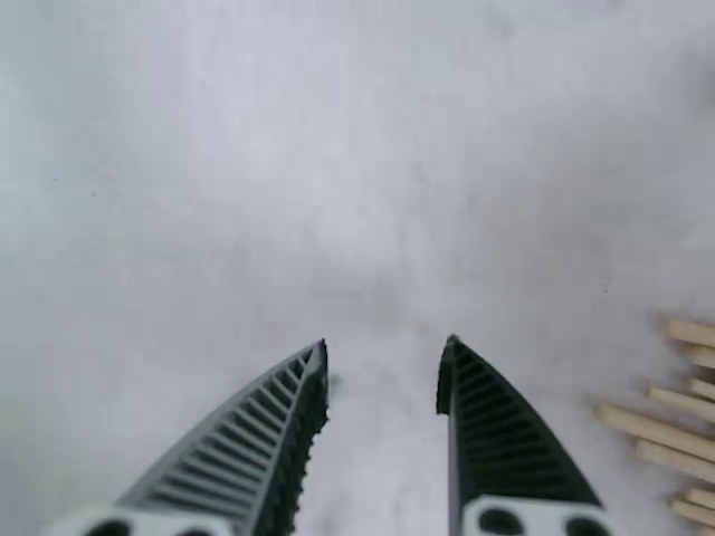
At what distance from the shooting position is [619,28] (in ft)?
0.464

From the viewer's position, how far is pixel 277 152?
0.498 ft

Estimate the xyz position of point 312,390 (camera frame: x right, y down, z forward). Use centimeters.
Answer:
(-1.0, 2.7, 11.3)

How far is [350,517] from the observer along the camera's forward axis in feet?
0.498

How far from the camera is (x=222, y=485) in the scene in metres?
0.085

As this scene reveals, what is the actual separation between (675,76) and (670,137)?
0.056ft

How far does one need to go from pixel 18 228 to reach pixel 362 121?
0.372ft

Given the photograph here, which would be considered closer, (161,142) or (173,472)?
(173,472)

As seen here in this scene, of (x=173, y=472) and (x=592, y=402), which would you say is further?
(x=592, y=402)

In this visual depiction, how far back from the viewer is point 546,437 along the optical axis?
0.302 feet

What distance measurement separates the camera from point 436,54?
0.147 meters

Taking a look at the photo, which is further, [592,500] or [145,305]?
[145,305]

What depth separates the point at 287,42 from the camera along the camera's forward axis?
15.1 centimetres

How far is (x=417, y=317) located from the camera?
149 mm

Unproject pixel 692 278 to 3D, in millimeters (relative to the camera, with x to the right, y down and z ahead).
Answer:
(93, 3, 141)

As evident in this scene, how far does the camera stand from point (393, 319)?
14.9cm

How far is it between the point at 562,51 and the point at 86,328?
0.164 metres

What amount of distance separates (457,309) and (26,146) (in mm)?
143

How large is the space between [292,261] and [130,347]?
58 millimetres

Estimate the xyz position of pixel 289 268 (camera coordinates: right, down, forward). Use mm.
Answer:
(-21, 0, 152)
